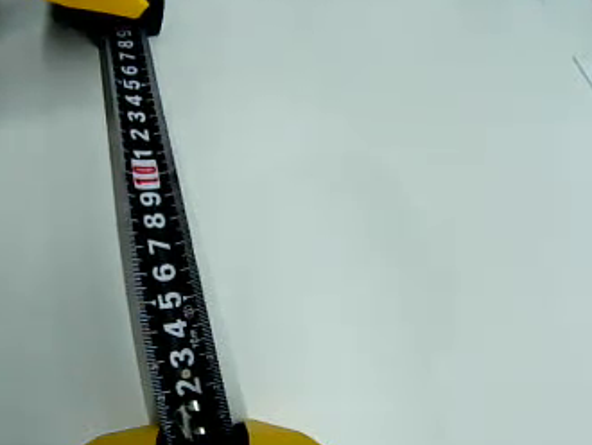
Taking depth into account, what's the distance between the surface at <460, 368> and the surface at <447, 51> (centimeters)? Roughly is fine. 19 cm.
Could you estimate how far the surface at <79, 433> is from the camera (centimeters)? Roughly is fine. 11 cm.
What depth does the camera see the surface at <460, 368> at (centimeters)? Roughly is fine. 15 cm.
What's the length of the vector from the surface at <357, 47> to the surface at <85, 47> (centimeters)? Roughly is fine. 15 cm.
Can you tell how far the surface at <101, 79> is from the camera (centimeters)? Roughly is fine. 16 cm.
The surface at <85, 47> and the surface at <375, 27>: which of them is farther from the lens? The surface at <375, 27>.
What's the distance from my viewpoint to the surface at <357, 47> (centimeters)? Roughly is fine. 20 cm.
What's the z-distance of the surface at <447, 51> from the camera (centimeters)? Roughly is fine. 23 cm.
